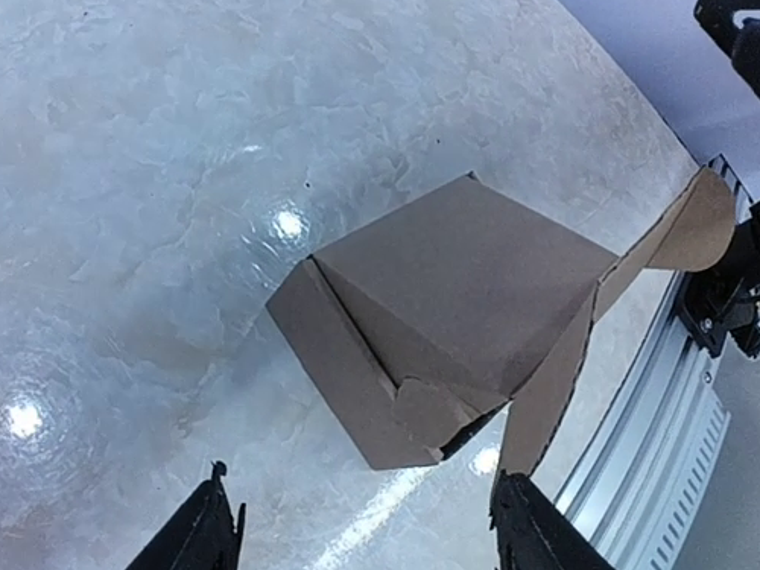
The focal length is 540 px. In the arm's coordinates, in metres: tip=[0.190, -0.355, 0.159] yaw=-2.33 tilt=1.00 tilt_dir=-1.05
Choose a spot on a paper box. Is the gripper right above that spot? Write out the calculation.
Paper box: pixel (452, 310)
Going straight down, the gripper lands at: (226, 496)
Error right in the picture ≈ 0.062 m
Error up in the picture ≈ 0.066 m
Picture right, in the arm's axes = (cos(yaw), sin(yaw)) = (cos(-2.33), sin(-2.33)) = (-0.688, -0.725)
Picture up, in the arm's axes = (-sin(yaw), cos(yaw)) = (0.725, -0.688)
Move = error right × picture right + error up × picture up = 0.062 × (-0.688, -0.725) + 0.066 × (0.725, -0.688) = (0.005, -0.090) m
Target = tip + move = (0.190, -0.355) + (0.005, -0.090) = (0.195, -0.445) m
Length of the move = √(0.005² + (-0.090)²) = 0.090 m
Lined up (within 0.02 m)? 0.090 ≥ 0.02, so no
